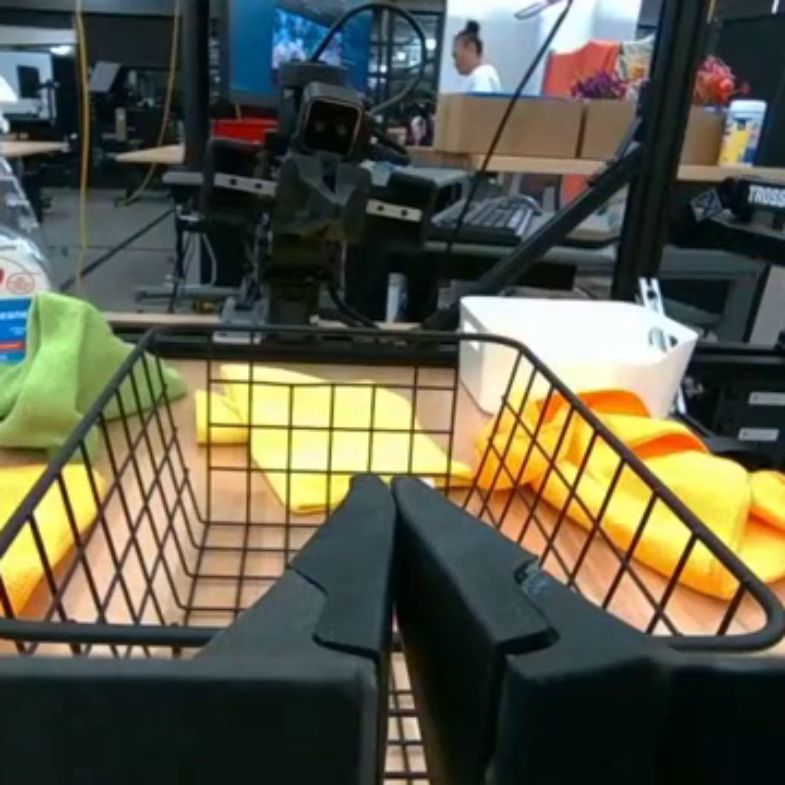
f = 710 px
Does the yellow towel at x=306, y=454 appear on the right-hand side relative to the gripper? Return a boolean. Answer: False
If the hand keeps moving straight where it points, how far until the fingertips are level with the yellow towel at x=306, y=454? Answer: 15.6 inches
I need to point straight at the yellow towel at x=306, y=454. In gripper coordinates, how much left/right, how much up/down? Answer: Left: 1.0 inches and down: 6.6 inches
